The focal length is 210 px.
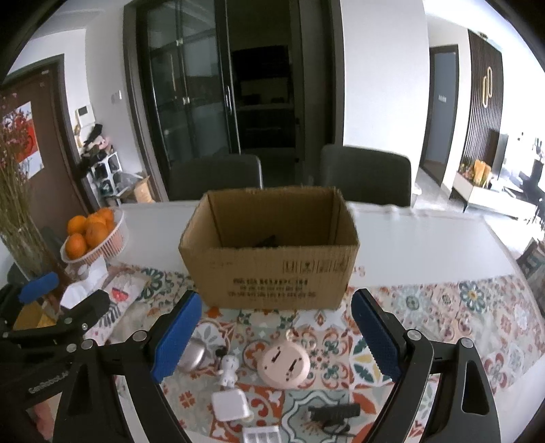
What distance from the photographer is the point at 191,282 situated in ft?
1.301

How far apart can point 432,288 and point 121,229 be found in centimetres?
77.7

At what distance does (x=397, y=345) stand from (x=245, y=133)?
1.783m

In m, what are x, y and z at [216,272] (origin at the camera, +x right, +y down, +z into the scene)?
(-0.079, 0.051, 0.272)

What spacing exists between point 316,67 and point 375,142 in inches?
26.06

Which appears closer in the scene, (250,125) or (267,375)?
(267,375)

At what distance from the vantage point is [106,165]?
50.47 inches

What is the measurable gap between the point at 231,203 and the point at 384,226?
38.7 cm

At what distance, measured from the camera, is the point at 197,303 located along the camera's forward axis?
0.105 m

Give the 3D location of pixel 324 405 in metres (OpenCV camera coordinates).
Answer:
(0.066, 0.232, 0.211)

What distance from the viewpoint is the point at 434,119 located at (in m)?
2.234

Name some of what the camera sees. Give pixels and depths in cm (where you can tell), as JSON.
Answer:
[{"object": "open cardboard box", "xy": [269, 266], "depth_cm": 25.8}, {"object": "white tray", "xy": [261, 434]}, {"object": "pink round gadget", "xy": [283, 366], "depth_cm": 23.6}]

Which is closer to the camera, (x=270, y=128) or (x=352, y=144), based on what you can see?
(x=352, y=144)

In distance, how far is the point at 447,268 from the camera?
14.41 inches

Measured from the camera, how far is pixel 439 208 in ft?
6.060

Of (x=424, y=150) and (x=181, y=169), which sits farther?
(x=424, y=150)

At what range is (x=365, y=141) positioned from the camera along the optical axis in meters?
1.186

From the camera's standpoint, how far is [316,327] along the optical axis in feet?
1.017
